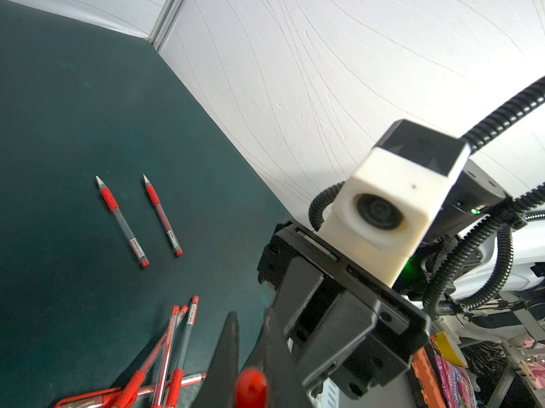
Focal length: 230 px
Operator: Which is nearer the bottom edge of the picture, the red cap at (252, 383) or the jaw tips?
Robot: The red cap at (252, 383) is nearer the bottom of the picture than the jaw tips.
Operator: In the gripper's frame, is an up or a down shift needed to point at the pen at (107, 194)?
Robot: It's down.
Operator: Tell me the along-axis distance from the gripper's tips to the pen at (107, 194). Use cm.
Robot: 21.2 cm forward.
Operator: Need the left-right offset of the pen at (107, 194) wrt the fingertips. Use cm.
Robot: It's 18.8 cm to the left.
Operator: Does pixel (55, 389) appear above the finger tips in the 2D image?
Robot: No.
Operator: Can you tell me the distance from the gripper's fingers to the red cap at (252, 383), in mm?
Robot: Estimated at 30 mm.
